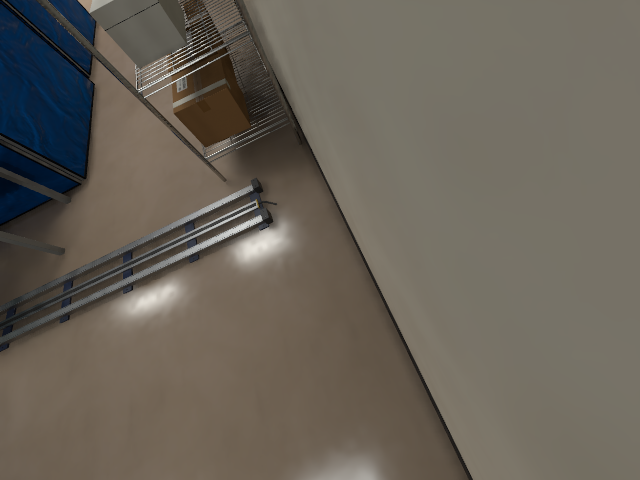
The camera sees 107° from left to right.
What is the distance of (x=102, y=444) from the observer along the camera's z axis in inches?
43.88

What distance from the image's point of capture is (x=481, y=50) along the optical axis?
80 mm

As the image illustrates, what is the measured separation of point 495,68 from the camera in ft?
0.255

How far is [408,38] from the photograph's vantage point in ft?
0.372

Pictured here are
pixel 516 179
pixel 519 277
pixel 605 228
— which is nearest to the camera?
pixel 605 228

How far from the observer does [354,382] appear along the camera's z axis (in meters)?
0.965

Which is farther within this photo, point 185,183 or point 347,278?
point 185,183

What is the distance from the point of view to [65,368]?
1313 mm

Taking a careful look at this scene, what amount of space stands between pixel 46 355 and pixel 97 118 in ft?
6.675

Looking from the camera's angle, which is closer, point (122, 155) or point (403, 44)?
point (403, 44)

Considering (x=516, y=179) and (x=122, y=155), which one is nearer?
(x=516, y=179)

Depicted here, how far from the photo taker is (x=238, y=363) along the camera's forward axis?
3.613 ft

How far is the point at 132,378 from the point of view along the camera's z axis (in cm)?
119.8

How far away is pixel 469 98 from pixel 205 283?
1.413 metres

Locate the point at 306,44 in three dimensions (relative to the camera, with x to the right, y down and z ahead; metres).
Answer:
(-0.018, -0.267, 0.326)

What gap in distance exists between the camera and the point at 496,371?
18.6 centimetres

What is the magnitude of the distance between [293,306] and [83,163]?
2.160 metres

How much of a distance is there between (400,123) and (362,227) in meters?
0.474

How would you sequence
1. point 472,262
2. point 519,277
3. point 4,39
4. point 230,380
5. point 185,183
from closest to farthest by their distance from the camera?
point 519,277 < point 472,262 < point 230,380 < point 185,183 < point 4,39

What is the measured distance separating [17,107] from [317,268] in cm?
232.5

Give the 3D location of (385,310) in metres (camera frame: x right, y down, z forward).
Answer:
(0.284, 0.305, 1.034)

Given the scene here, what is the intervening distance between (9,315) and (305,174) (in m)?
2.117

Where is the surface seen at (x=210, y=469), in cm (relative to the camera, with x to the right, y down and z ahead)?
(-44.7, 93.6, 97.4)
